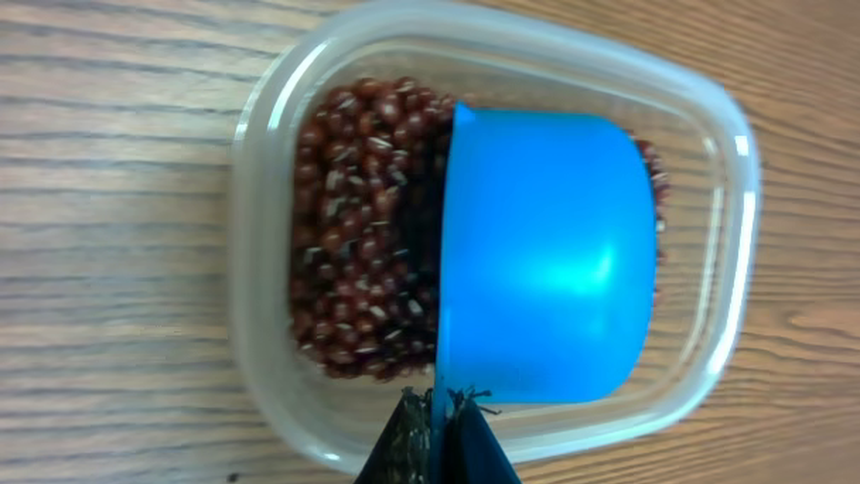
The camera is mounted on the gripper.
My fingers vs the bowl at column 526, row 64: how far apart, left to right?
1.2 in to the right.
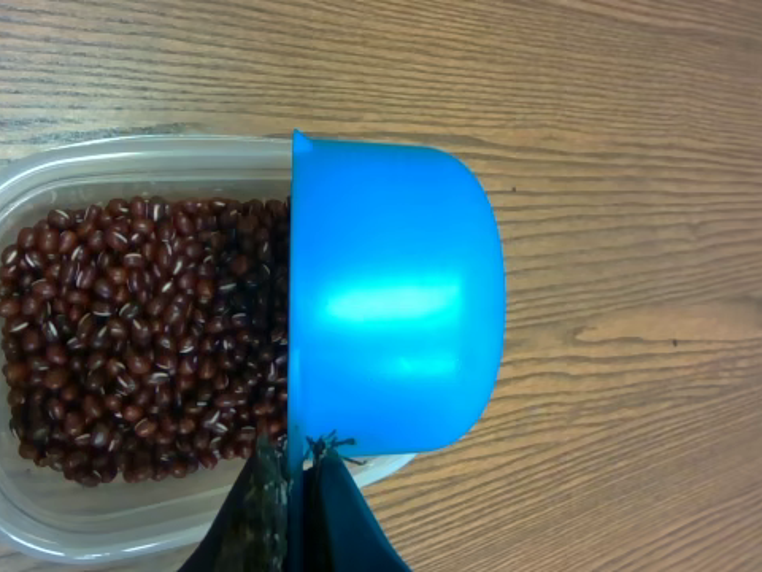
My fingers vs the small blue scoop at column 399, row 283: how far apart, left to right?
0.7 in to the right.
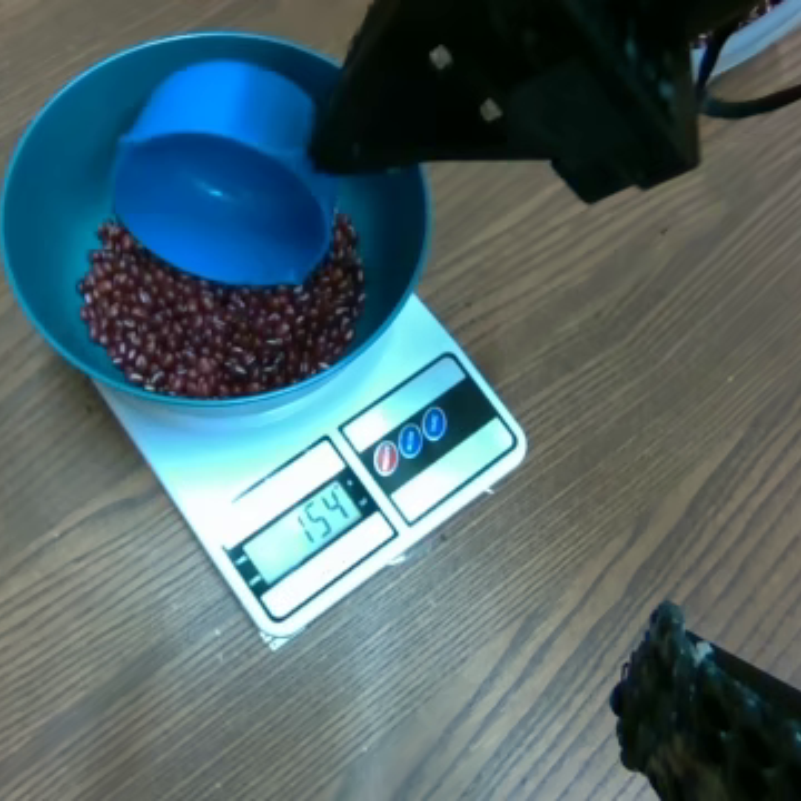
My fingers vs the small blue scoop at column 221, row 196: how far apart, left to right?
1.2 in to the left.
